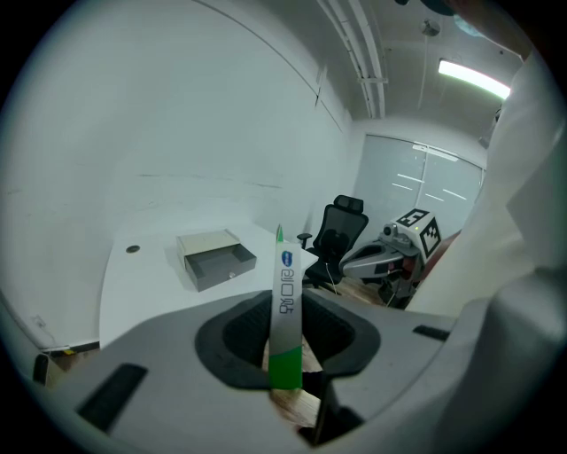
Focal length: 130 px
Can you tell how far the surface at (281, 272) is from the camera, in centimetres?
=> The depth is 10 centimetres.
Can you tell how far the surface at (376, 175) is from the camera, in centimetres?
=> The depth is 175 centimetres.
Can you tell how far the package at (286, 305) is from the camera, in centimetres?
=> The depth is 9 centimetres.
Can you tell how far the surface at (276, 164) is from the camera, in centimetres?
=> The depth is 96 centimetres.
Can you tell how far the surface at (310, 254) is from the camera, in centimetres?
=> The depth is 69 centimetres.
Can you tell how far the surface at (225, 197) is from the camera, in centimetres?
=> The depth is 75 centimetres.
